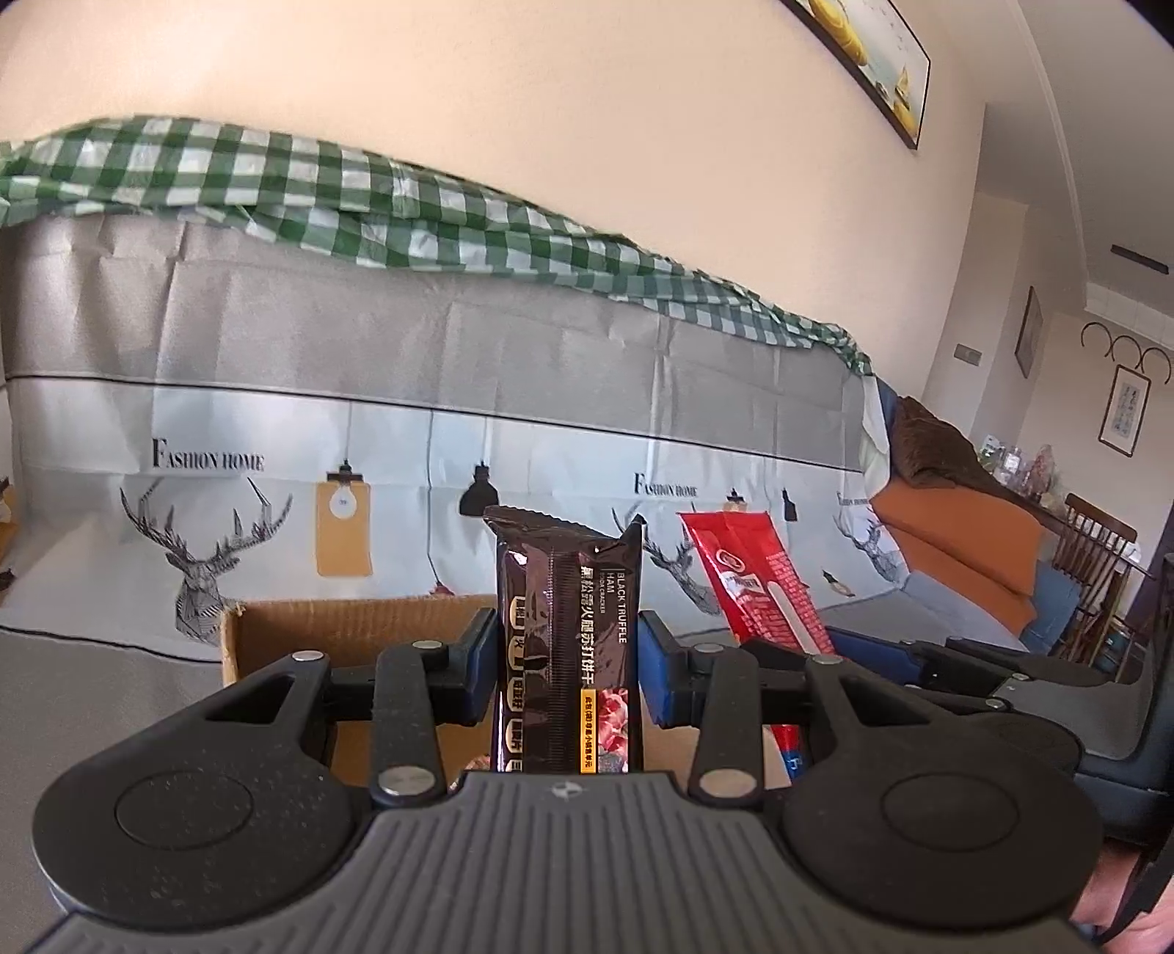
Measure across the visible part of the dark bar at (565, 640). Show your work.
Real size ≈ 3.3 cm
Edges: (502, 640), (635, 641)
Apparent size = sqrt((635 - 502)^2 + (641 - 640)^2) = 133 px
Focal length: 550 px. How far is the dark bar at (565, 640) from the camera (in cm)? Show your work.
Distance from the camera = focal length * real size / apparent size = 550 * 3.3 / 133 = 13.6 cm
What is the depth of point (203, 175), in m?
0.386
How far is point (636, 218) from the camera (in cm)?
83.7
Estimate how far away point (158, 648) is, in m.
0.337
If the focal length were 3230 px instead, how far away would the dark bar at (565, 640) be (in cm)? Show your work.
Distance from the camera = focal length * real size / apparent size = 3230 * 3.3 / 133 = 80.1 cm
